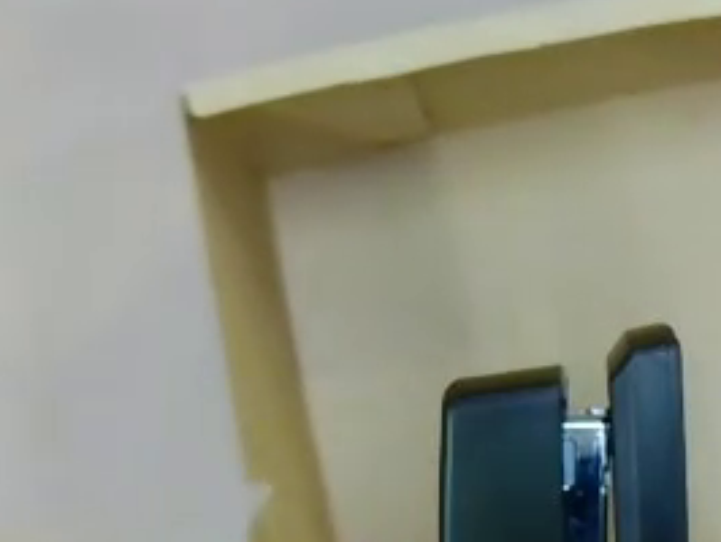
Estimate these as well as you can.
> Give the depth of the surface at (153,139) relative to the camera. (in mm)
Roughly 356mm.
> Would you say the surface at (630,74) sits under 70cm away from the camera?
Yes.
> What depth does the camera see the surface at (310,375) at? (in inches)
Roughly 12.9in.
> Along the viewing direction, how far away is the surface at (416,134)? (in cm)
Roughly 32.8cm.
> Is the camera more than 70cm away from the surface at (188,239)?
No.
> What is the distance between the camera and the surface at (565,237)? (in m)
Roughly 0.318m.
